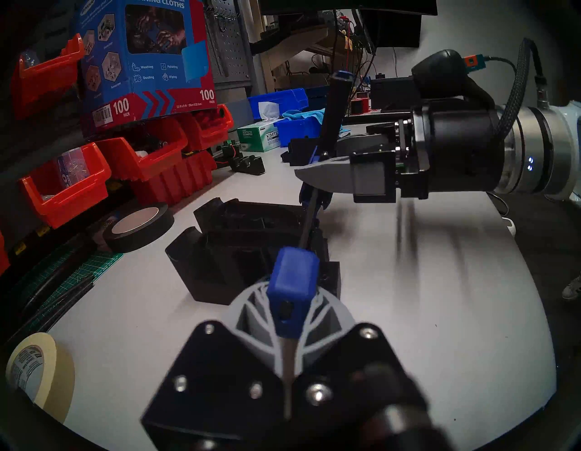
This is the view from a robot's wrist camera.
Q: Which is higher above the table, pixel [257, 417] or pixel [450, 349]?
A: pixel [257, 417]
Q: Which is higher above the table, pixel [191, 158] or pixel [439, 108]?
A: pixel [439, 108]
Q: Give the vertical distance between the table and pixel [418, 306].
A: 0.0 cm
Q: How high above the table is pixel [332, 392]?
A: 8.0 cm
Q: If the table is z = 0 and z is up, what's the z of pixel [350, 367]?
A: 7.7 cm
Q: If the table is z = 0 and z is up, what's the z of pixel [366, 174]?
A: 8.1 cm
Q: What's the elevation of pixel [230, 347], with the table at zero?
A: 7.9 cm
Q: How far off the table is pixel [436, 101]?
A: 12.7 cm
